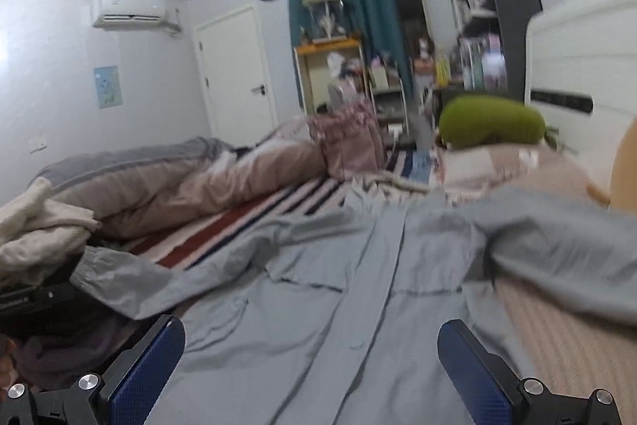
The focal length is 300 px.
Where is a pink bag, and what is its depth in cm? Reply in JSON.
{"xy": [347, 135], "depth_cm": 93.4}
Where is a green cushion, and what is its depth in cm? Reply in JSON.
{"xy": [480, 119], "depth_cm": 75.1}
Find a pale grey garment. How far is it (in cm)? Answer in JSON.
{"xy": [309, 410], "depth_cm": 25.3}
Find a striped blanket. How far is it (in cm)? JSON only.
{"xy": [182, 247], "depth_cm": 70.5}
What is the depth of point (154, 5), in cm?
222.6
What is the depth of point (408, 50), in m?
2.381
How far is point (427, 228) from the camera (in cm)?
51.1
